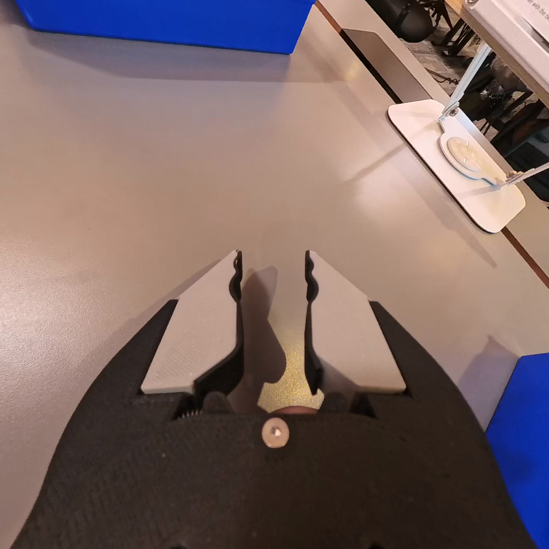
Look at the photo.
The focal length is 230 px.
Which sits in front relative to the camera, the surface at <139, 20> or the surface at <387, 399>? Reply in plain English.
The closer one is the surface at <387, 399>.
Nearer to camera: the surface at <420, 465>, or the surface at <486, 270>? Reply in plain English.
Going with the surface at <420, 465>.
quick check: the surface at <397, 197> or the surface at <162, 222> closer to cam? Reply in plain English.
That's the surface at <162, 222>.
What's the z-distance of the surface at <3, 266> from the camera? Reply in plain English.
It's about 125 millimetres away.
what's the real distance the surface at <420, 465> to the surface at <162, 222>
Reply in plain English.
The distance is about 176 millimetres.
